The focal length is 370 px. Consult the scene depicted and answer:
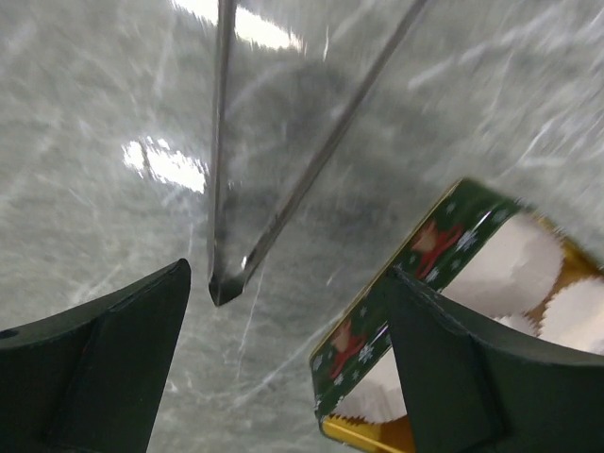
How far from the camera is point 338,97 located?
195mm

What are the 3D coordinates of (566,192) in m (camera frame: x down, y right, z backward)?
(-0.023, 0.165, -0.226)

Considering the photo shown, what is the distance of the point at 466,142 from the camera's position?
20.9 centimetres

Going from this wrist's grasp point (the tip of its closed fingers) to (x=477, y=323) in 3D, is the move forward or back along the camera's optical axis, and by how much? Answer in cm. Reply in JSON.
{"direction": "back", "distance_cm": 6.0}

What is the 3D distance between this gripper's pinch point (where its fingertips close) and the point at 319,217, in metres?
0.08

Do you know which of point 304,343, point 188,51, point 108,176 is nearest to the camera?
point 188,51

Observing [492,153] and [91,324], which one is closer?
[91,324]

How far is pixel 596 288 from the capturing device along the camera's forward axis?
25.3 centimetres

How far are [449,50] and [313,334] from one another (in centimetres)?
19.0

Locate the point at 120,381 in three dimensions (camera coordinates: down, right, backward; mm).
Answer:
(40, -47, -95)

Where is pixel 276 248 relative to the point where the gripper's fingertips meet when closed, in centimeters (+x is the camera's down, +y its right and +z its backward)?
(-0.6, -0.9, -7.8)

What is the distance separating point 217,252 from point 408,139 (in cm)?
12.9

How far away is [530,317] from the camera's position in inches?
8.89

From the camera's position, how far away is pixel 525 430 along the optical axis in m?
0.06

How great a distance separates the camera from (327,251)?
9.05 inches

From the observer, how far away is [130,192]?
20.7 centimetres

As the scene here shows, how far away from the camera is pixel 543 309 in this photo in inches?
8.83

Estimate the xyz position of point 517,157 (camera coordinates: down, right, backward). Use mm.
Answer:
(-42, 127, -215)

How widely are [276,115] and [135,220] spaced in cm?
10.1

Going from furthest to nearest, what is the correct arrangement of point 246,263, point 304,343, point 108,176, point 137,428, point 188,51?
1. point 304,343
2. point 246,263
3. point 108,176
4. point 188,51
5. point 137,428

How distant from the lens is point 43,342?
70 mm

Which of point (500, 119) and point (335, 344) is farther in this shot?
point (335, 344)

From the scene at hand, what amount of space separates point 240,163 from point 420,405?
0.15 meters

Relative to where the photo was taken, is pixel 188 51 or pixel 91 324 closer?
pixel 91 324

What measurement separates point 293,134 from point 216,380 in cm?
18.1

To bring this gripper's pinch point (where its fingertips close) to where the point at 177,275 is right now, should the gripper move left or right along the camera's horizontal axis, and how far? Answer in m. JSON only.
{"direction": "left", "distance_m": 0.039}
